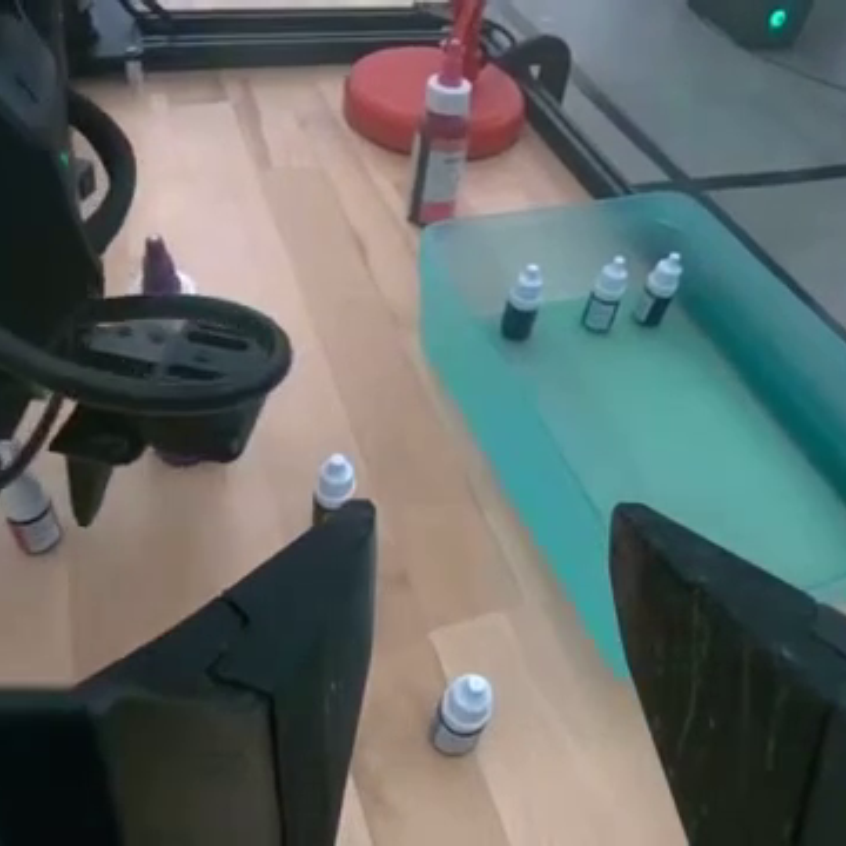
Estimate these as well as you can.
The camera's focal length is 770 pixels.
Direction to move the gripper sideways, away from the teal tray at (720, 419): left.
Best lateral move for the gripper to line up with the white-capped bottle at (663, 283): right.
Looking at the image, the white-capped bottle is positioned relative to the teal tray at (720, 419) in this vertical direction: up.
